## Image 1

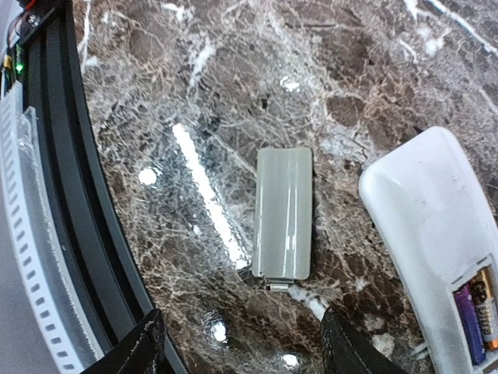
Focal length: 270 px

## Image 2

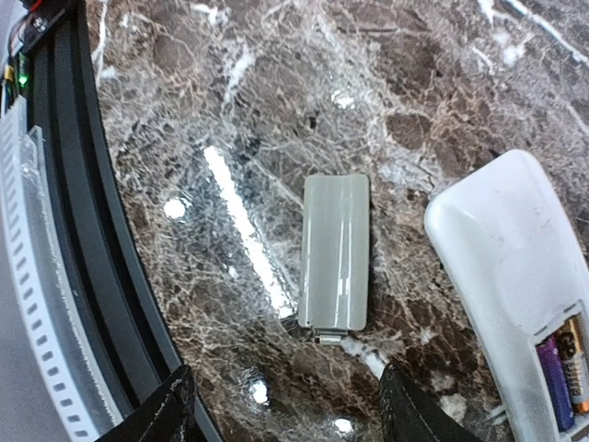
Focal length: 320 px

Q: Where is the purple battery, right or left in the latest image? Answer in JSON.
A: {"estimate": "right"}
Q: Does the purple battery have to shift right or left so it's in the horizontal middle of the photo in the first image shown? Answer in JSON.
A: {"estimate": "left"}
